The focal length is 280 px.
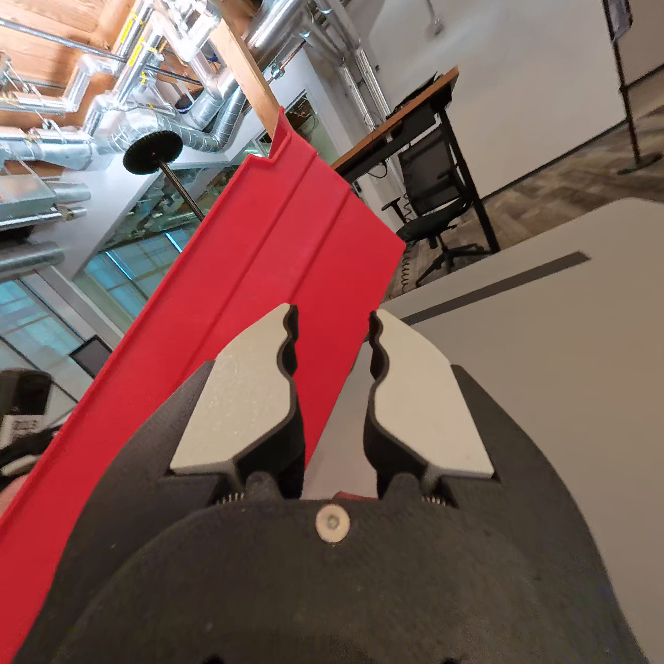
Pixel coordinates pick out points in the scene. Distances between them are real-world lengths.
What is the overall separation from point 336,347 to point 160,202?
5885mm

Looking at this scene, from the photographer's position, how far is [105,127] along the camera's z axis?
110.06 inches

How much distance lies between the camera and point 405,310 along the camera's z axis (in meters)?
0.633

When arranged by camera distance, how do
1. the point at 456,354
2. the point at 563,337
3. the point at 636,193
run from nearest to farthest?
the point at 563,337, the point at 456,354, the point at 636,193

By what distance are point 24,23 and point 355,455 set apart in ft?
13.058

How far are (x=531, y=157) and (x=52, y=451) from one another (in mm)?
4968

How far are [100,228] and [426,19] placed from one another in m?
4.787

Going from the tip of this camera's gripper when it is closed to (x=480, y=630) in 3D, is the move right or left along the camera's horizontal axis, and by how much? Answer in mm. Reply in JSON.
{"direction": "right", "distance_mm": 21}

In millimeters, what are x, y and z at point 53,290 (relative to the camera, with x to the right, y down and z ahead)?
(-4424, -656, 4424)

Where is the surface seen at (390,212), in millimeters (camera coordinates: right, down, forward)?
(858, -1733, 4052)

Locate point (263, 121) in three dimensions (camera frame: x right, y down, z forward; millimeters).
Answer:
(-619, -1908, 2526)

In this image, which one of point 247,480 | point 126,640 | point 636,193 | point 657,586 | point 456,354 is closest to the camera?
point 126,640

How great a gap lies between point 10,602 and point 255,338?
0.128 meters

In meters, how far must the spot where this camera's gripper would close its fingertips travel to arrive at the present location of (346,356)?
0.031

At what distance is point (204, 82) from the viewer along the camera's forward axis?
2.669 m

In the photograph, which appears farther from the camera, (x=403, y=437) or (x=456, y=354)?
(x=456, y=354)

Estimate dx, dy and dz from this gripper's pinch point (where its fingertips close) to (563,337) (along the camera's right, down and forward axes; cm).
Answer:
(26.5, 1.6, 17.5)

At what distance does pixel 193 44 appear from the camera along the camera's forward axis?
2.155 meters

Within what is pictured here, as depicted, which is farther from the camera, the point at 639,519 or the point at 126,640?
the point at 639,519

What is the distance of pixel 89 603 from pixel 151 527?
11 millimetres

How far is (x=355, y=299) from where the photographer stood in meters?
0.165

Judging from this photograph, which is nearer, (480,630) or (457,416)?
(480,630)

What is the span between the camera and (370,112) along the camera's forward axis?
3780 millimetres

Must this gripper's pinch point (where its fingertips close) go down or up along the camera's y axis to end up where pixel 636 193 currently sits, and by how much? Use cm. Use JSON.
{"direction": "up", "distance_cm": 92.6}

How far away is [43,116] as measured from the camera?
275.4cm

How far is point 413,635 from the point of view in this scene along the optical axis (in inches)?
1.50

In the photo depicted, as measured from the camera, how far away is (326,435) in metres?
0.414
